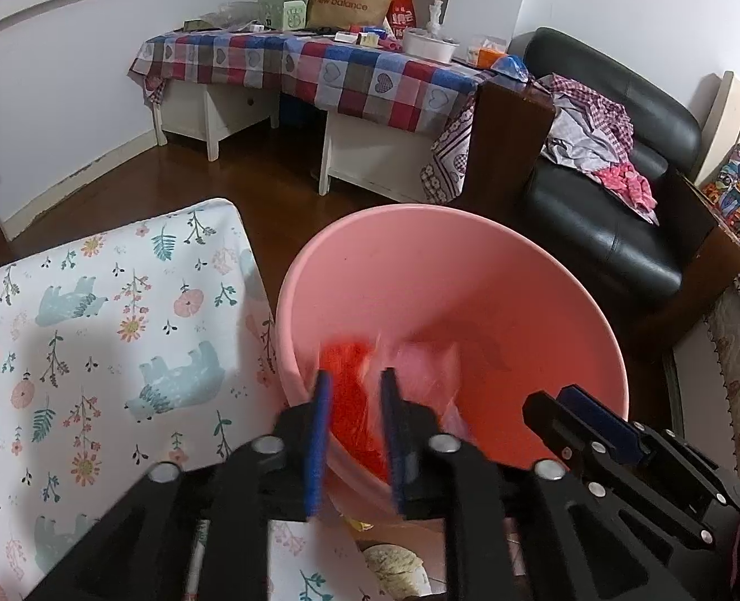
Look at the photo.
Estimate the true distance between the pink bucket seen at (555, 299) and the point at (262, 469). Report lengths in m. Around 0.249 m.
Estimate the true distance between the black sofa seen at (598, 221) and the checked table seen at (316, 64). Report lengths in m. Around 0.852 m.
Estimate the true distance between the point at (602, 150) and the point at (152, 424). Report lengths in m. Around 1.201 m.
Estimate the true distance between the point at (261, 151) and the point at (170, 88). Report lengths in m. Around 0.504 m.
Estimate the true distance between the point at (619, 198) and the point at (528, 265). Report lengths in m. Around 0.831 m.
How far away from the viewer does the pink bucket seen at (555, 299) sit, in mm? The depth is 245 mm.
